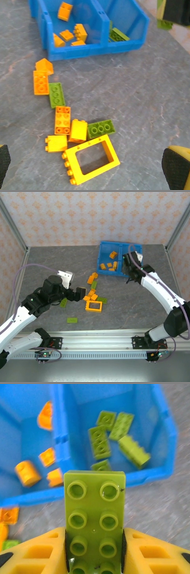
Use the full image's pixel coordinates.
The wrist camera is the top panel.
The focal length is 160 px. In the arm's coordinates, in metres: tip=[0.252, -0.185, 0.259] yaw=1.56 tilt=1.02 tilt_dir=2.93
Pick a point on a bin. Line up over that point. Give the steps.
Bin: at (77, 51)
Spot straight below the gripper: (47, 176)
Offset right in the picture ≈ 0.042 m
Offset up in the picture ≈ 0.287 m
Picture right, in the arm's axes = (cos(yaw), sin(yaw)) = (cos(1.56), sin(1.56)) = (0.011, 1.000)
Picture up, in the arm's axes = (-sin(yaw), cos(yaw)) = (-1.000, 0.011)
Move = offset right × picture right + offset up × picture up = 0.042 × (0.011, 1.000) + 0.287 × (-1.000, 0.011) = (-0.287, 0.045) m
Goal = tip + move = (0.252, -0.185) + (-0.287, 0.045) = (-0.035, -0.140) m
Length of the move = √((-0.287)² + 0.045²) = 0.291 m
Lined up already (within 0.02 m)? 0.291 ≥ 0.02, so no
